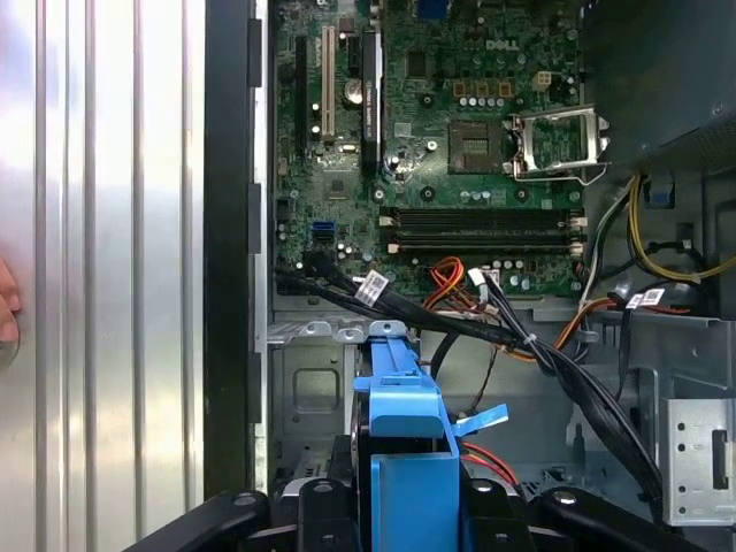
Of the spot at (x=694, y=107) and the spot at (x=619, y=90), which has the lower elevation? The spot at (x=619, y=90).
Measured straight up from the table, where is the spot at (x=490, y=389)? Approx. 0.0 inches.
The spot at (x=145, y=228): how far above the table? Approx. 0.0 inches.
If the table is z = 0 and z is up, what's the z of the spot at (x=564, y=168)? Approx. 1.2 inches.
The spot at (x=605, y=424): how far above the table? Approx. 4.8 inches.
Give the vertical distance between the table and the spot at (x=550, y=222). Approx. 0.8 inches.
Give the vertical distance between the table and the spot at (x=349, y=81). Approx. 0.9 inches.
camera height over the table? Approx. 14.8 inches.
